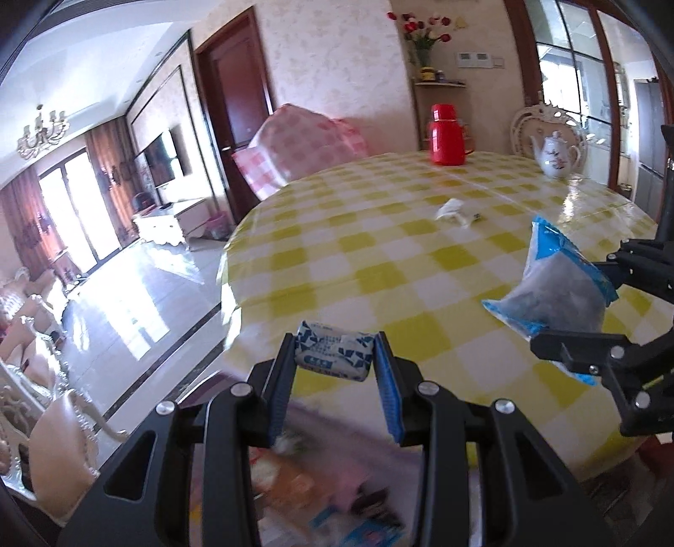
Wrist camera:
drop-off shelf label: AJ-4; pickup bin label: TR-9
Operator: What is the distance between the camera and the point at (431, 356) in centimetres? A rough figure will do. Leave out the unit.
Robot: 22
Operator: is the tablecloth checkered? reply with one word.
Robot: yes
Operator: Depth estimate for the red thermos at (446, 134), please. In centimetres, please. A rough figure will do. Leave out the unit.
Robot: 77
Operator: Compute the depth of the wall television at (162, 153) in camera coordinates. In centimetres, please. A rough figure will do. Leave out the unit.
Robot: 276
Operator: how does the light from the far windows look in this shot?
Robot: very bright, washed out
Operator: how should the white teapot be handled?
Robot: gently, keeping it upright
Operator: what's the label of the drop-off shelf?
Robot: AJ-4
